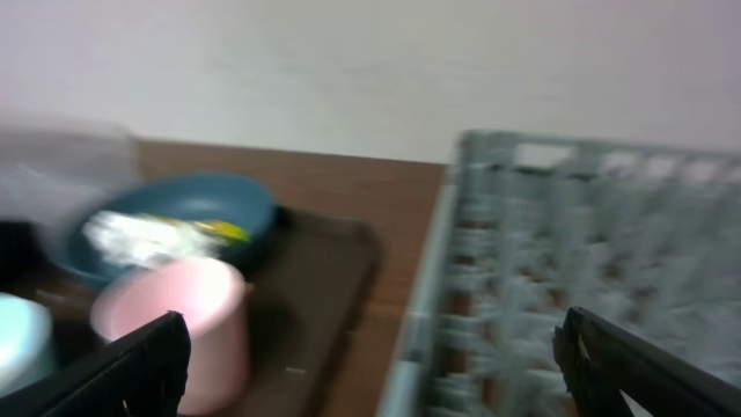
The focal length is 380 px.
Determine the axial distance between the fingertips and the bowl at pixel (212,196). (Unit: millimeters)
352 mm
Tell me whether the bowl at pixel (212,196) sits left of the fingers.
yes
